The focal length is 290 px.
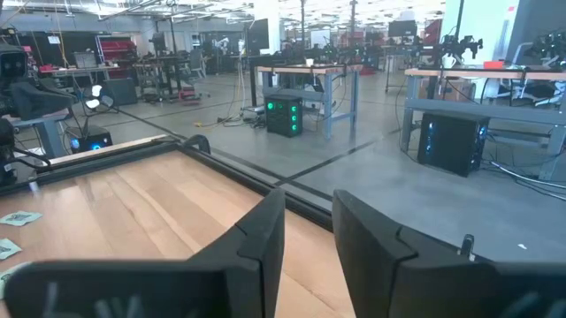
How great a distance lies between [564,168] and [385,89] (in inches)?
97.83

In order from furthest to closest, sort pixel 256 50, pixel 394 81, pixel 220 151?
pixel 394 81, pixel 256 50, pixel 220 151

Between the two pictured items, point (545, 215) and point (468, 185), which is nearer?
point (545, 215)

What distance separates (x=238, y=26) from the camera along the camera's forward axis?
4.971m

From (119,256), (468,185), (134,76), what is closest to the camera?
(119,256)

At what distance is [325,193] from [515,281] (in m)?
2.259

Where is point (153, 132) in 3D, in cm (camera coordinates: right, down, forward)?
(-166.7, -31.6, 369.9)

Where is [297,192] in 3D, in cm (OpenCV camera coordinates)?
(12.3, 28.0, 231.5)

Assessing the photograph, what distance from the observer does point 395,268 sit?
6.1cm

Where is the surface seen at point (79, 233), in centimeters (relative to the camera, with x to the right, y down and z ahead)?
(-31.0, 11.6, 43.3)

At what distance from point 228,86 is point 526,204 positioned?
4.430 metres

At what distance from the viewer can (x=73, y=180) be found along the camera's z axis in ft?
2.027

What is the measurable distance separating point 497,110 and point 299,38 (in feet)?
9.004

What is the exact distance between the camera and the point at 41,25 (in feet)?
14.380

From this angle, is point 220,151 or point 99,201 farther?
point 220,151

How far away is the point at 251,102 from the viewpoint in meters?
4.705

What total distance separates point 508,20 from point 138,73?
17.215 feet

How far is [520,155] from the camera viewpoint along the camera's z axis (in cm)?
265.7

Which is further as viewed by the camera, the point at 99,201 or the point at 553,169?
the point at 553,169

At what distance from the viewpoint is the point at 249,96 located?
4.861 meters

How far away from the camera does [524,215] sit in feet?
5.878

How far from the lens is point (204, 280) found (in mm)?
34

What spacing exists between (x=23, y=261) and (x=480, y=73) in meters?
2.752
